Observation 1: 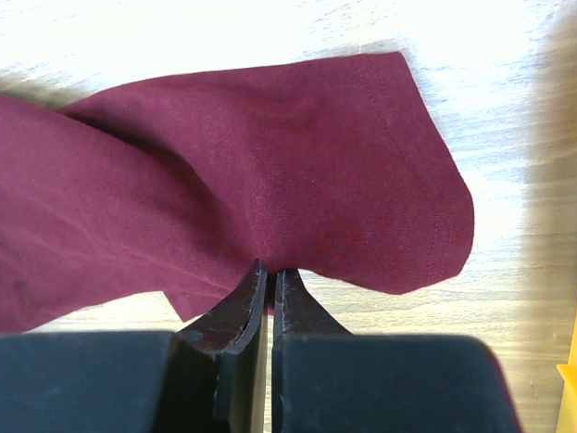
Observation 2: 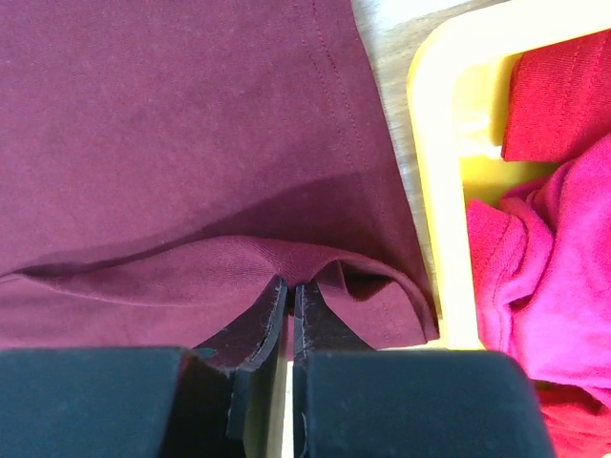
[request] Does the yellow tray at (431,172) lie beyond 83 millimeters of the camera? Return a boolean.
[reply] true
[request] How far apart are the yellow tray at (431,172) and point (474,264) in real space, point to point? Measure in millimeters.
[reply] About 52 millimeters.
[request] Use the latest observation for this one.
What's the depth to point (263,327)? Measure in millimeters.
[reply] 90 millimeters or so.
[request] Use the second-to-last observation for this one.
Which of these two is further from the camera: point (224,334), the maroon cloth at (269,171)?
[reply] The maroon cloth at (269,171).
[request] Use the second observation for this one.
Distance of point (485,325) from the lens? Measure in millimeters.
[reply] Approximately 166 millimeters.
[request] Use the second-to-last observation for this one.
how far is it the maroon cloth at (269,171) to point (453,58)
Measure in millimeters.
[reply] About 102 millimeters.
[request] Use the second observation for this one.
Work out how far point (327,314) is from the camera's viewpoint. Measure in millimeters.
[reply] Somewhere near 99 millimeters.
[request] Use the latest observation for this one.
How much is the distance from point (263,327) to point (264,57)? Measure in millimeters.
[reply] Best guess: 128 millimeters.
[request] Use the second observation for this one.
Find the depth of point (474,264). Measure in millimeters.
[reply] Somewhere near 151 millimeters.
